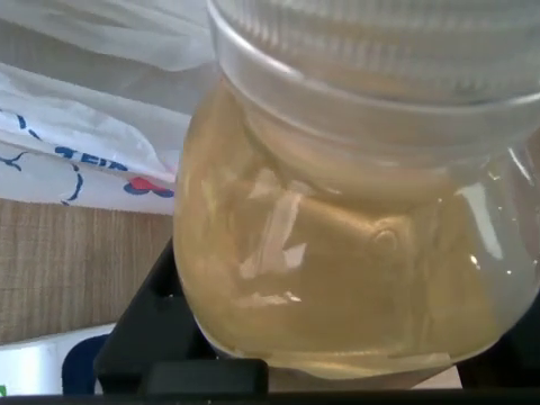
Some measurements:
Out of the scanner @ (38,366) and the point at (82,163), the one further from the camera is the point at (82,163).
Of the point at (69,110) and the point at (79,269), the shallower in depth is the point at (69,110).
The camera is separated from the point at (111,266) by 24.3 centimeters.
Ranking the point at (147,225) and the point at (150,120) by depth, the farther comes out as the point at (147,225).
The vector from the point at (147,225) to the point at (82,163) has a length of 8.3 centimeters.
The camera's distance to the point at (12,272) comes out to 20.6 centimeters.
